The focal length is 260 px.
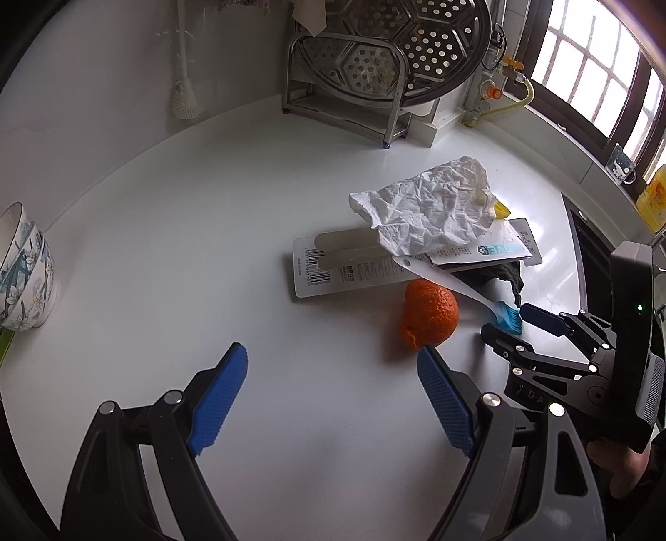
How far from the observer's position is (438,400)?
0.286 ft

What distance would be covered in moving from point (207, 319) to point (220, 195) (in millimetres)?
148

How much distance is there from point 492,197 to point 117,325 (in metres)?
0.347

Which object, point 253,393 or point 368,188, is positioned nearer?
point 253,393

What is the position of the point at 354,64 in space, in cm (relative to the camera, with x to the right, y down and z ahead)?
(3.2, -32.1, 28.0)

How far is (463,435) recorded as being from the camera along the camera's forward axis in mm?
62

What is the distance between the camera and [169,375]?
144 millimetres

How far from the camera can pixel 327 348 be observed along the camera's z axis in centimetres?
17.3

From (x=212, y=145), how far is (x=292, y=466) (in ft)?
1.312

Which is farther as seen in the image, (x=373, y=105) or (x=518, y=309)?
(x=373, y=105)

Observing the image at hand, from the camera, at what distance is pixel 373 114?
1.193 feet

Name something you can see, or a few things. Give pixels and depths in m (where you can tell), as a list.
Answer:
- yellow bottle [654, 200]
- perforated steamer tray [375, 63]: 0.263 m
- barcode card [331, 275]: 0.190 m
- orange [431, 316]: 0.157 m
- white counter [208, 208]: 0.238 m

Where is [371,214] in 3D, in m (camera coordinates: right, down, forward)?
(0.028, -0.047, 0.181)

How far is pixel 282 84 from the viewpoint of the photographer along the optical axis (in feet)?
1.174

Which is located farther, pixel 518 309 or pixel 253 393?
pixel 518 309

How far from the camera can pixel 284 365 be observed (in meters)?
0.163

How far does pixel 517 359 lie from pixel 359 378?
0.113 m

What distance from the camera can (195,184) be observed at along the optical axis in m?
0.261
